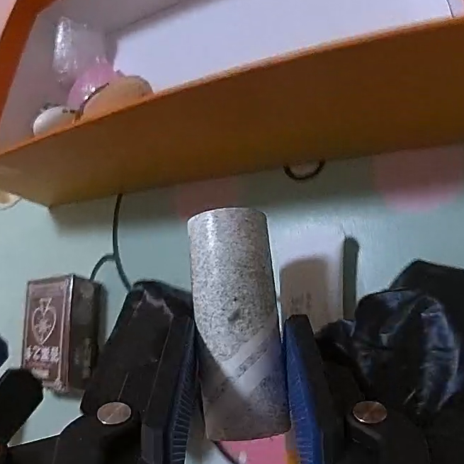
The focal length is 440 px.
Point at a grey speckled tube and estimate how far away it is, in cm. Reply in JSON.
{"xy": [233, 324], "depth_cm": 11.0}
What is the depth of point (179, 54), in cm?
22.8
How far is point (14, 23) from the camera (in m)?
0.235
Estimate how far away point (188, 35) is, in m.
0.229
